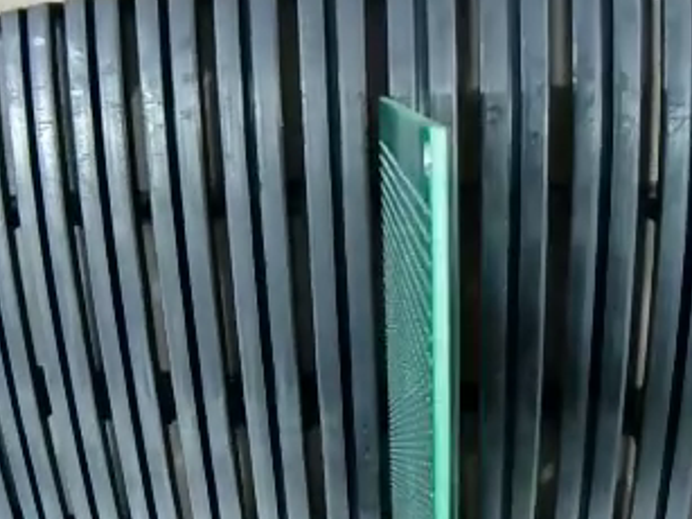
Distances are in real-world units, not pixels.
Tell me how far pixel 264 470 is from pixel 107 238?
58mm

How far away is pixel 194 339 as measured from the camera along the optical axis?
0.164 metres

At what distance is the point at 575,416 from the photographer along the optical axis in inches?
5.84

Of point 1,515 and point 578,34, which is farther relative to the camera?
point 1,515

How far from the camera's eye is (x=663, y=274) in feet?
0.455

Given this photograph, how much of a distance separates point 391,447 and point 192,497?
0.046m

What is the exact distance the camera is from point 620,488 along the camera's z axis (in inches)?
6.07

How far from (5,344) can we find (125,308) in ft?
0.110

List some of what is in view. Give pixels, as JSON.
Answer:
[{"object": "PCB", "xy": [415, 386]}]

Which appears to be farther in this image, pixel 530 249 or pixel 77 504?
pixel 77 504

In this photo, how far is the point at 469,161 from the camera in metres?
0.143

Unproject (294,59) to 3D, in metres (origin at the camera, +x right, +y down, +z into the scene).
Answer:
(-0.010, -0.037, 0.150)

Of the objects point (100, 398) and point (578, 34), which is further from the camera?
point (100, 398)

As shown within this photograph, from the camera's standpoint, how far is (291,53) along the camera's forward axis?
5.88 inches

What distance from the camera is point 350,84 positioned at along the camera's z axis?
14.3 centimetres

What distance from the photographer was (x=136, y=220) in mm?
159

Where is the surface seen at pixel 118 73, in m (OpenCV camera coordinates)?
(-0.044, -0.037, 0.153)

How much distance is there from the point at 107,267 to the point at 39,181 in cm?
2.5
